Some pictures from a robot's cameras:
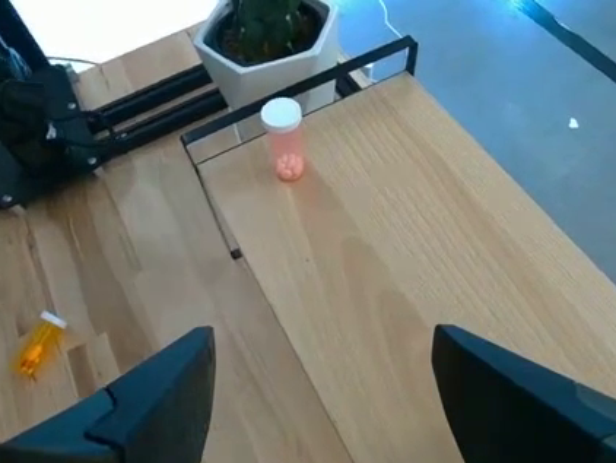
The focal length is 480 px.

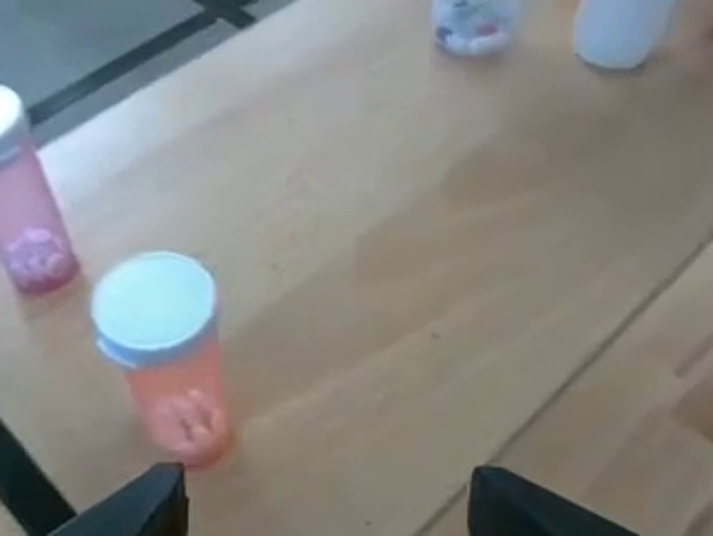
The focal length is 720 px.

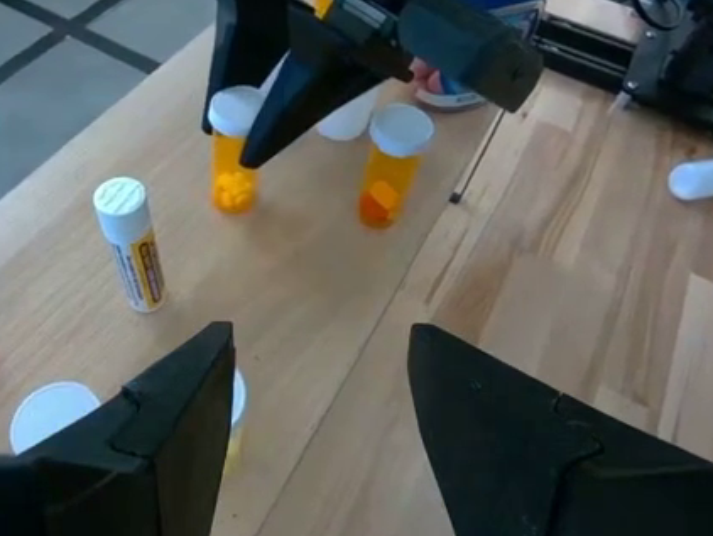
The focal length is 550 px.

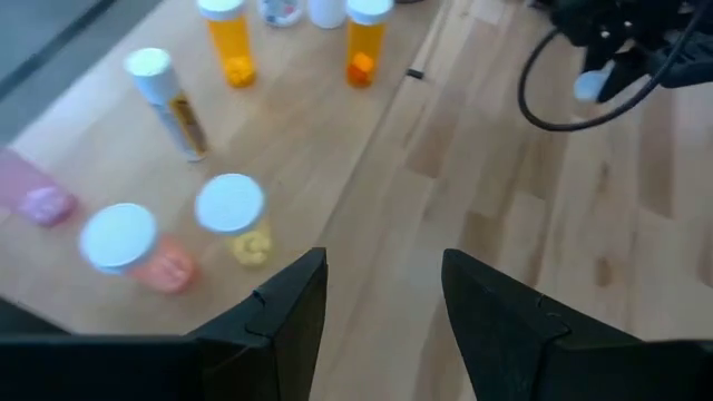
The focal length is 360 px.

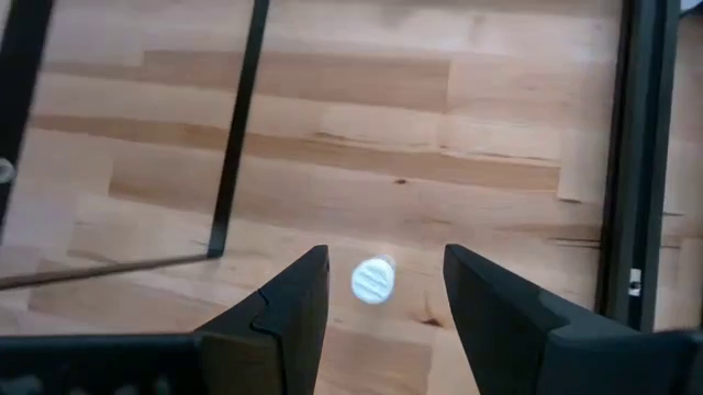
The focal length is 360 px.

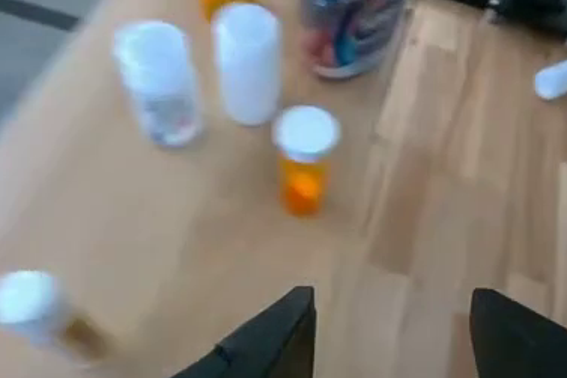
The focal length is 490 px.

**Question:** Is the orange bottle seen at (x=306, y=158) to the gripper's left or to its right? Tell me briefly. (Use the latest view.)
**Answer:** Confirmed: left.

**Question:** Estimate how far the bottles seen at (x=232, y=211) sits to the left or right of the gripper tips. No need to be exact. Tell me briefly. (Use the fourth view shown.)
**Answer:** About 62 mm to the left, I think.

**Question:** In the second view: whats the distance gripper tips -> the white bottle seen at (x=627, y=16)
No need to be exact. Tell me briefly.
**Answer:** Around 245 mm, I'd say.

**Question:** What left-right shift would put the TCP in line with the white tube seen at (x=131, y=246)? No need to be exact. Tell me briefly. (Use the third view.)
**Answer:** Should be 67 mm to the left.

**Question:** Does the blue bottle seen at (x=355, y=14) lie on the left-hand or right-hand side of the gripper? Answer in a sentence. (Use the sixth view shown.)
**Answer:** It's left for the blue bottle seen at (x=355, y=14).

